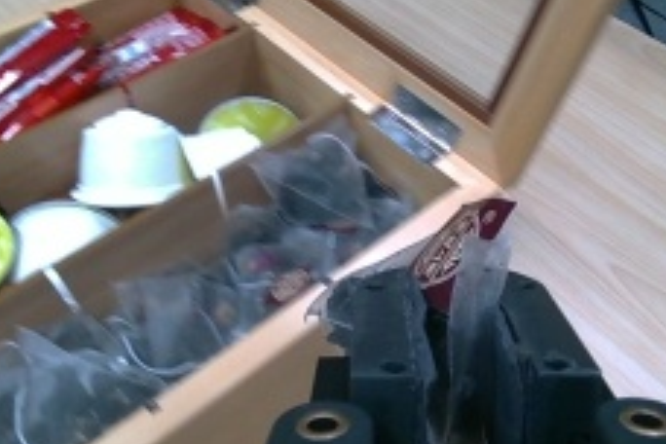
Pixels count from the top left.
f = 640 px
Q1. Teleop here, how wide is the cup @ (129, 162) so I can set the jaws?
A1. 1.6 inches

